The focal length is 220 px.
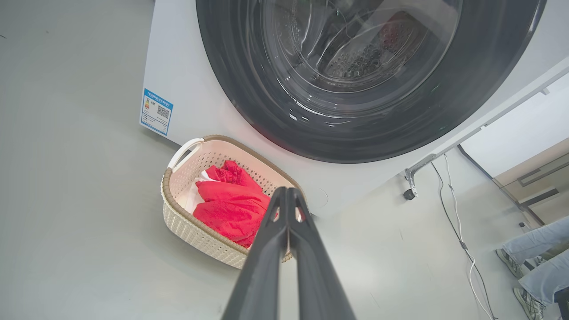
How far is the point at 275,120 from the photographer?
41.1cm

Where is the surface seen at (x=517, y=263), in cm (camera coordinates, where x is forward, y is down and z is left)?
(181.3, 81.7, -203.8)

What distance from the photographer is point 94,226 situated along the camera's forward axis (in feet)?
1.11

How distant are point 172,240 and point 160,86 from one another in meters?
0.31

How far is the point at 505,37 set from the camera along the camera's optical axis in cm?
27.5

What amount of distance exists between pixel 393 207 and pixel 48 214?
1214mm

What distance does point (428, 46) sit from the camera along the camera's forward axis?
1.077ft

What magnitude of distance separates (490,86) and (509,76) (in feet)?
0.10

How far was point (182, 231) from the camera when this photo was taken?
34.7 centimetres

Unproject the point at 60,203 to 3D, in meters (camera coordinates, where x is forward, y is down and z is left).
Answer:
(0.322, 0.050, 0.357)

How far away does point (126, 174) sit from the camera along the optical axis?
0.41 meters

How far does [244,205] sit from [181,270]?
0.17 metres

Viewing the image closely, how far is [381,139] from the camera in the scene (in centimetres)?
39.9

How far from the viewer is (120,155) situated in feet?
1.36

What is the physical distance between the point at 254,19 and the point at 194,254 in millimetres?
434

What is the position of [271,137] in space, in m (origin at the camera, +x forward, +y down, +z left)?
(0.437, -0.068, 0.029)

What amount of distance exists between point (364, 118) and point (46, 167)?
54.8 centimetres

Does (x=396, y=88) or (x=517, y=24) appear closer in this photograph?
(x=517, y=24)

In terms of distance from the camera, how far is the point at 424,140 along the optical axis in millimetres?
377

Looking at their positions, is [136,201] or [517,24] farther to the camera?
[136,201]

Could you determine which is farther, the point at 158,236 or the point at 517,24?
the point at 158,236
